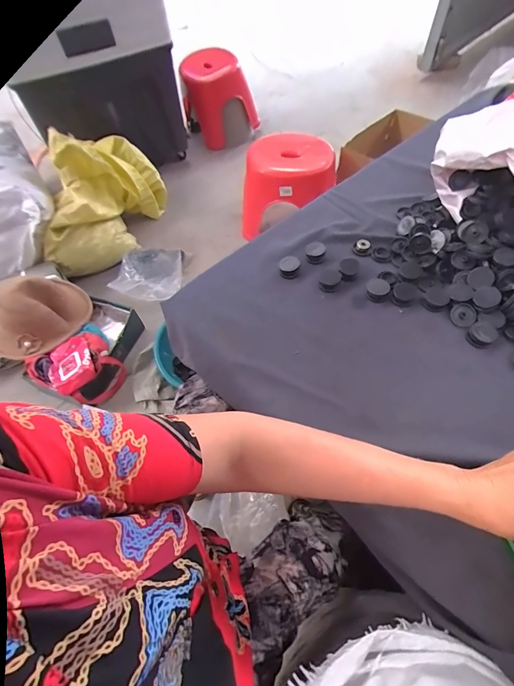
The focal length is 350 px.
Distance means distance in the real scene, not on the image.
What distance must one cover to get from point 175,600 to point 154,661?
3.7 centimetres

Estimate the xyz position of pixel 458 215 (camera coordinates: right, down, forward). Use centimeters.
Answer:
(33.5, -21.1, 57.4)

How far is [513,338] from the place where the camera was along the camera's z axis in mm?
478

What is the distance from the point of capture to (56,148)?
112.9 cm

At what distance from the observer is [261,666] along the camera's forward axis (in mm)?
387

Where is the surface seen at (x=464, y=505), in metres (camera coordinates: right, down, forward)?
(0.183, 0.143, 0.305)

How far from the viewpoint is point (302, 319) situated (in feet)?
1.687

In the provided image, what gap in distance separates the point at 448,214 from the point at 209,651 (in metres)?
0.672

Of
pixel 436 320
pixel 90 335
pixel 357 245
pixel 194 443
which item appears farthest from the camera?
pixel 90 335

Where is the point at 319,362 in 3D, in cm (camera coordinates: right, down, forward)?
(8.7, 2.7, 48.0)

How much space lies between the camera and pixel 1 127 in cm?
139.1

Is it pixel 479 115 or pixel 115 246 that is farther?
pixel 115 246

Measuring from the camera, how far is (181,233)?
1.368 metres

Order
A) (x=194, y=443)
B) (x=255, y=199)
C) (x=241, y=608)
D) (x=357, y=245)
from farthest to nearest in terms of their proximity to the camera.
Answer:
(x=255, y=199)
(x=357, y=245)
(x=241, y=608)
(x=194, y=443)

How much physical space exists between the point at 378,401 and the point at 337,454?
6.15 inches

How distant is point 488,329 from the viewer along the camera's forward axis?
48.6cm

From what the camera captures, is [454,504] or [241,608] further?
[241,608]

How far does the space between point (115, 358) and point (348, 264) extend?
693 millimetres

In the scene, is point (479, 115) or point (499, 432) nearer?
point (499, 432)

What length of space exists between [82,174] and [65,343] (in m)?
0.621

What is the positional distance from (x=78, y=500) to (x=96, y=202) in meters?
1.229

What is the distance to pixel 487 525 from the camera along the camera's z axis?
11.86 inches

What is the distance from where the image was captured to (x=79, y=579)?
203 mm
